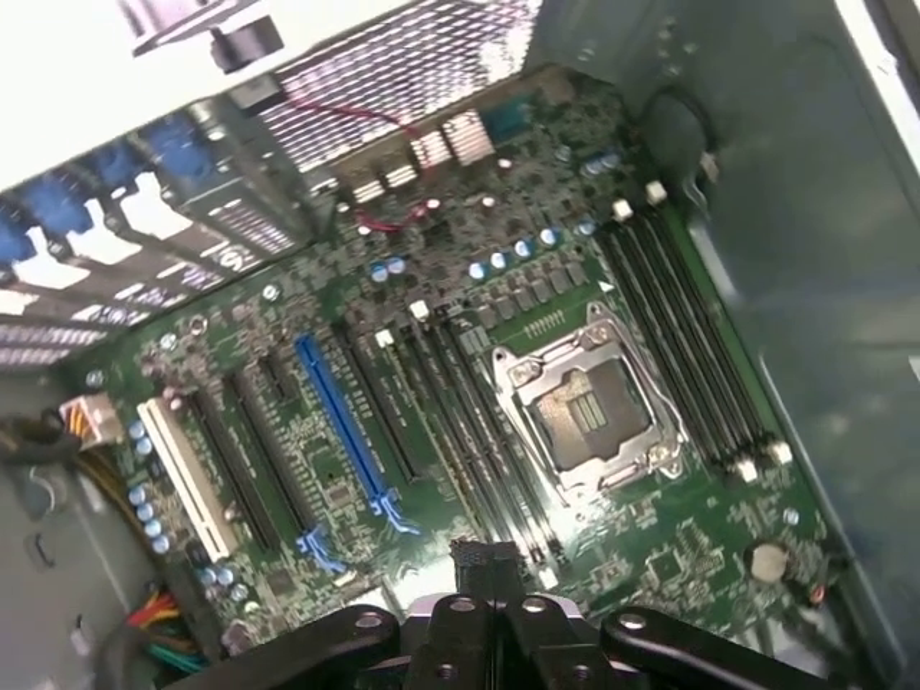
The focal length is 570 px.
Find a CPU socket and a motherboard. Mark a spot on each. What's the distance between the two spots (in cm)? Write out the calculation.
CPU socket: at (590, 410), depth ≈ 29.9 cm
Motherboard: at (499, 355), depth ≈ 30.0 cm
Offset in the image plane ≈ 5.6 cm
Depth offset = 30.0 − 29.9 = 0.1 cm
Distance = √(offset in the image plane² + depth offset²) = √(5.6² + 0.1²) = 5.6 cm
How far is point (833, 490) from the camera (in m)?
0.288
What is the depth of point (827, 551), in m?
0.303
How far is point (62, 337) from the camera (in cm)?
25.5
